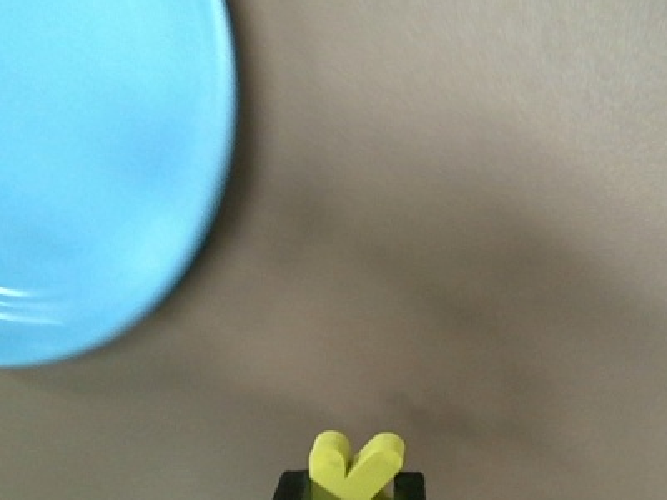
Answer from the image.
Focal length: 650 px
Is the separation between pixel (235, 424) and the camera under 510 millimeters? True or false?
True.
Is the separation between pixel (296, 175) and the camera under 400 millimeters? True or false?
True.
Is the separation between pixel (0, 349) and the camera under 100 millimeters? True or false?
False.
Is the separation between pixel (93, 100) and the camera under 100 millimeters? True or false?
False.
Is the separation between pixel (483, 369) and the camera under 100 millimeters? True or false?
False.
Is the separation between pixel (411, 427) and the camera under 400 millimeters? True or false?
True.
